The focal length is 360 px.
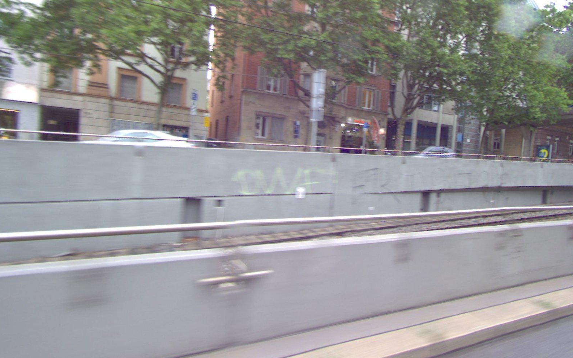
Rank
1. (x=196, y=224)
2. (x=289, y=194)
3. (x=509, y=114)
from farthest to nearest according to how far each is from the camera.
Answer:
(x=509, y=114) > (x=289, y=194) > (x=196, y=224)

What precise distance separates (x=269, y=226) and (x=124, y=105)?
19.3 metres

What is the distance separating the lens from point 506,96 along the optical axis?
102 ft

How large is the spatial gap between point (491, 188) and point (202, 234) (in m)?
14.8

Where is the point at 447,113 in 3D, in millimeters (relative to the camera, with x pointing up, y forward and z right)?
(7113, 39475, 18115)

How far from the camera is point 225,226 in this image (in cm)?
1140

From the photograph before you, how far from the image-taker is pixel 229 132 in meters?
33.1

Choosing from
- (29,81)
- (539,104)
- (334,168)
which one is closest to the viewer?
(334,168)

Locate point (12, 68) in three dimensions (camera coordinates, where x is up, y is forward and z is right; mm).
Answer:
(6884, 23551, -17784)

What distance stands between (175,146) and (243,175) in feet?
7.45

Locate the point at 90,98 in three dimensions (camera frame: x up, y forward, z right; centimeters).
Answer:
(539, 2521, -1367)

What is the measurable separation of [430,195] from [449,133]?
2742cm

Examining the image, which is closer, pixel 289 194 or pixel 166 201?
pixel 166 201

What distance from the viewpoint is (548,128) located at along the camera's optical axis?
1841 inches

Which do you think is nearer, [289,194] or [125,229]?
[125,229]

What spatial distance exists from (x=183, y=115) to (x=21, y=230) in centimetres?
1999

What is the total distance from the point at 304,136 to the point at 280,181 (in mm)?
15037

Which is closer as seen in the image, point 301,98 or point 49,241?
point 49,241

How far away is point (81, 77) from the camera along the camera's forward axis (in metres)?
25.4

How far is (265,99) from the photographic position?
30.6m

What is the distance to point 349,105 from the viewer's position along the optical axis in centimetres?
3383

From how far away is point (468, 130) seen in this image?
139 ft

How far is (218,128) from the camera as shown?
37.3 metres
